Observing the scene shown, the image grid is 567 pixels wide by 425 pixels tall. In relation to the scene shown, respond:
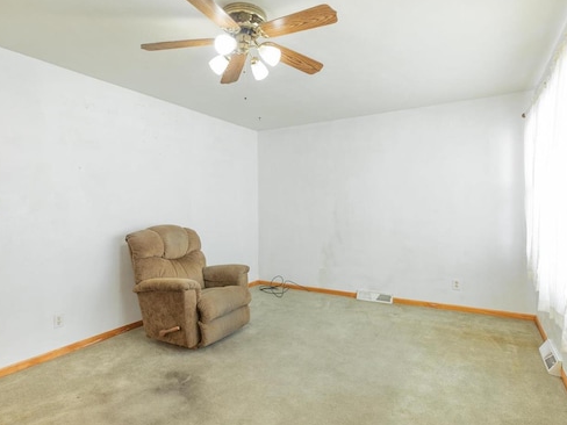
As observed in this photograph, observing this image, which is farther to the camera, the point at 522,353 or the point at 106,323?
the point at 106,323

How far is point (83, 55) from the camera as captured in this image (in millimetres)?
2597

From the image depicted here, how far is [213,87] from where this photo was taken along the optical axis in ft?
10.8

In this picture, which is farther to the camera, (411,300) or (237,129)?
(237,129)

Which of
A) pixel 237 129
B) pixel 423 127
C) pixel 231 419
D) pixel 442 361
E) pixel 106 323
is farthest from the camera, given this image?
pixel 237 129

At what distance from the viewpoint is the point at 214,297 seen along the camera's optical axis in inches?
114

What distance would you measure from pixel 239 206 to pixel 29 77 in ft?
9.38

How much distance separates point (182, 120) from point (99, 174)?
1264 mm

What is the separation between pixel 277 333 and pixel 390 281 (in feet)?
5.92

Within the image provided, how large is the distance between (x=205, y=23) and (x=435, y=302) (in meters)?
3.80

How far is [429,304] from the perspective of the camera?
3.99 meters

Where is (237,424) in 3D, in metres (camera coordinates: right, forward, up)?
(-0.26, 1.93, -1.23)

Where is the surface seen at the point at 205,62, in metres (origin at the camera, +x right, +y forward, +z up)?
(-0.64, 2.68, 1.24)

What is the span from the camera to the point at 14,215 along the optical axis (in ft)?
8.58

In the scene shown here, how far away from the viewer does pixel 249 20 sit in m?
1.92

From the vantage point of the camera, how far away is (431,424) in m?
1.89

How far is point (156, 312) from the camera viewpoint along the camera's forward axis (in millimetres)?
2903

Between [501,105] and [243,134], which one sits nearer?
[501,105]

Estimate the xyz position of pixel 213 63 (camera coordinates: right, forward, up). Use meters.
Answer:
(-0.45, 2.07, 0.95)

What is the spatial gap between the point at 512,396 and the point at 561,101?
1.90m

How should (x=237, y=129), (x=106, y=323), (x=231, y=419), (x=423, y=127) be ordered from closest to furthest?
(x=231, y=419) → (x=106, y=323) → (x=423, y=127) → (x=237, y=129)

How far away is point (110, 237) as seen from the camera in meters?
3.28

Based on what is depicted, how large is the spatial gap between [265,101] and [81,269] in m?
2.53
